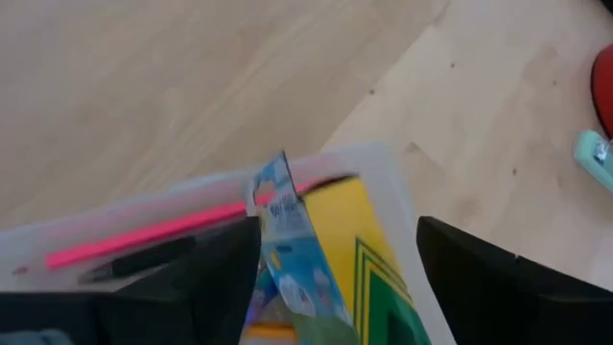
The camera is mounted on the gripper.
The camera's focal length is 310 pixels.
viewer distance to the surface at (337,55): 8.9 in
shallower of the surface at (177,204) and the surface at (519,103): the surface at (177,204)
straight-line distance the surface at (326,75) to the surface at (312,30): 1.4 in
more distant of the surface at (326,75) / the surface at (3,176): the surface at (326,75)
